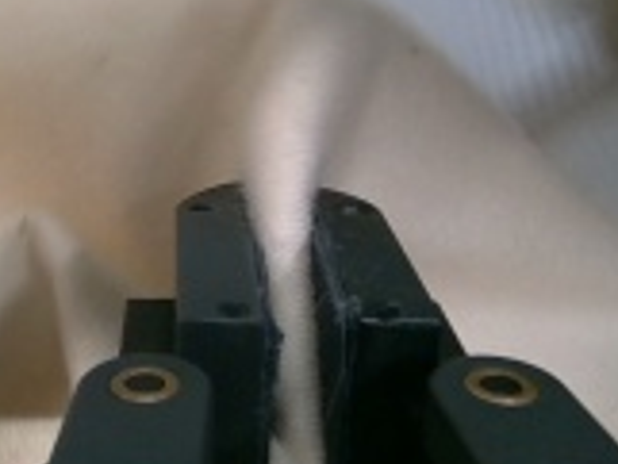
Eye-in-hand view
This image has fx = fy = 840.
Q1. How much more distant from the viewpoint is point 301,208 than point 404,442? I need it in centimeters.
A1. About 2.1 cm.

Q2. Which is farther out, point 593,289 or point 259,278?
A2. Point 593,289.

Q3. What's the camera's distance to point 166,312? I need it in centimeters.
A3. About 9.1 cm.

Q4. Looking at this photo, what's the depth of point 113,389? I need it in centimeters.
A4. About 7.4 cm.

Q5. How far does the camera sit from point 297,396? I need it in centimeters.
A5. About 9.1 cm.

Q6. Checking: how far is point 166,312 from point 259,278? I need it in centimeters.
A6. About 1.1 cm.

